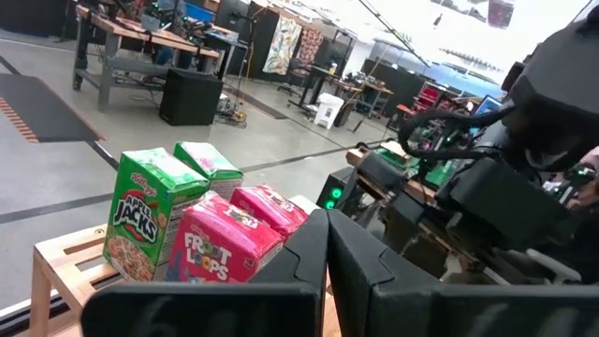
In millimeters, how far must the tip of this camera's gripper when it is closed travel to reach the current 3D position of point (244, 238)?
127

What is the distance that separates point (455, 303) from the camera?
1.38 inches

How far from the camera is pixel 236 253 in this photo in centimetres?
21.5

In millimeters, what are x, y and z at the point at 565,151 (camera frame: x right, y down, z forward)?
(174, -13, 198)

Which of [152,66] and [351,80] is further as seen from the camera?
[351,80]

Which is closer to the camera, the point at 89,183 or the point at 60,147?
the point at 89,183

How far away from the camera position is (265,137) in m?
4.17

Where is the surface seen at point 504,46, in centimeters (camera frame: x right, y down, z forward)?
(288.2, -177.7, 426.8)

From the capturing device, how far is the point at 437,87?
16.165 feet

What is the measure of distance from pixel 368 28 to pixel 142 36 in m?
3.46

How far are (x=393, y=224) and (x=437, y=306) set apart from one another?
0.21 meters

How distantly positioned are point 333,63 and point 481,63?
7.486 ft

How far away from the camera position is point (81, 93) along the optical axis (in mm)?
3213

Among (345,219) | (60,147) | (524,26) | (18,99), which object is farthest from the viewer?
(524,26)

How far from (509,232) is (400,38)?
516.4 centimetres

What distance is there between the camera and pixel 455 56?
4.55 metres

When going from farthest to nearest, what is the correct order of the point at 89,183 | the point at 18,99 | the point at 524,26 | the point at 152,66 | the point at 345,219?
the point at 524,26 → the point at 152,66 → the point at 18,99 → the point at 89,183 → the point at 345,219

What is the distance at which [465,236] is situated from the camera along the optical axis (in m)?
0.22

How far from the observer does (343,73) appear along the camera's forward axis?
5.35 m

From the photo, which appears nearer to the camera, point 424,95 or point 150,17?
point 150,17

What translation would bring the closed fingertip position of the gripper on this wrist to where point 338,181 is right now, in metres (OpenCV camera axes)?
(0.275, 0.060, 2.259)

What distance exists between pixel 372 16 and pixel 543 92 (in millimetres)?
5291

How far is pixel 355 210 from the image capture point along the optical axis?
8.100 ft

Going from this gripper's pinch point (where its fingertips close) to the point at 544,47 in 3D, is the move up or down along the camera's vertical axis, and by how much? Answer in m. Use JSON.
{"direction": "up", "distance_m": 0.094}

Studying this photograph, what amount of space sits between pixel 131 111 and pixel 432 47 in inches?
168.67

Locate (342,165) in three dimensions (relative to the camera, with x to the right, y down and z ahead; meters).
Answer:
(0.571, -0.082, 4.301)

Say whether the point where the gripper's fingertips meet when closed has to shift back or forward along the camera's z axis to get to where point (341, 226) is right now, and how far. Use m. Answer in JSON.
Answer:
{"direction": "back", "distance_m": 0.021}
